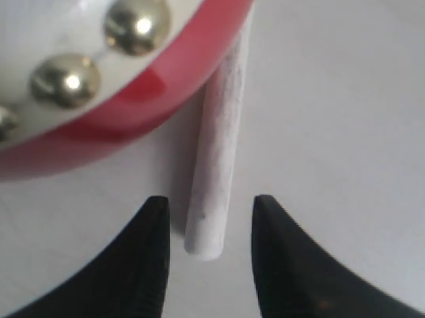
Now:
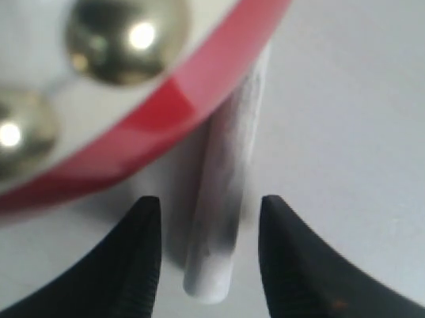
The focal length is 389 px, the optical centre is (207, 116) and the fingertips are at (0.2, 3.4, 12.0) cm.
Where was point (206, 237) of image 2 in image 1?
[201, 203]
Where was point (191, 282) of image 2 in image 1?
[191, 241]
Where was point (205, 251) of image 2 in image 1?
[201, 214]
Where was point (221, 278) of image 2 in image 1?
[216, 236]
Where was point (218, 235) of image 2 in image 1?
[213, 201]
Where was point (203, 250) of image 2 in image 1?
[199, 214]
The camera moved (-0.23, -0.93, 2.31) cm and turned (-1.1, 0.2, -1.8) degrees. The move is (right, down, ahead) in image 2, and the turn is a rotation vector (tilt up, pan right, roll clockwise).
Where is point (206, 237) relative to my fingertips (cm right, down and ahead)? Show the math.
Match in image 1: (201, 203)
Lens distortion: small
Without the rotation = (201, 203) rotated by (1.1, -0.2, 1.8) degrees = (197, 195)
Shift in y = 195 - 237 = -42 px
Pixels from centre = 195 - 116 = 79 px
Depth = (focal length * move down - pixels from centre * move ahead) / shift = (389 * (-0.93) - 79 * 2.31) / (-42) = (-361.77 - 182.49) / (-42) = -544.26 / (-42) = 13.0 cm
Right of the camera = (x - centre x) * depth / focal length = (206 - 207) * 13.0 / 389 = 0.0 cm
Down from the camera = (y - centre y) * depth / focal length = (237 - 116) * 13.0 / 389 = 4.0 cm
Offset = (right, down, depth) - fingertips = (0.0, 4.0, 13.0) - (0.2, 3.4, 12.0) = (-0.2, 0.6, 1.0) cm
Between the fingers? maybe
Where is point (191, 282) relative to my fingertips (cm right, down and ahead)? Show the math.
Match in image 1: (191, 241)
Lens distortion: small
Without the rotation = (191, 241) rotated by (1.1, -0.2, 1.8) degrees = (186, 232)
Shift in y = 232 - 282 = -50 px
Pixels from centre = 232 - 116 = 116 px
Depth = (focal length * move down - pixels from centre * move ahead) / shift = (389 * (-0.93) - 116 * 2.31) / (-50) = (-361.77 - 267.96) / (-50) = -629.73 / (-50) = 12.6 cm
Right of the camera = (x - centre x) * depth / focal length = (191 - 207) * 12.6 / 389 = -0.5 cm
Down from the camera = (y - centre y) * depth / focal length = (282 - 116) * 12.6 / 389 = 5.4 cm
Offset = (right, down, depth) - fingertips = (-0.5, 5.4, 12.6) - (0.2, 3.4, 12.0) = (-0.7, 2.0, 0.6) cm
Between the fingers? no
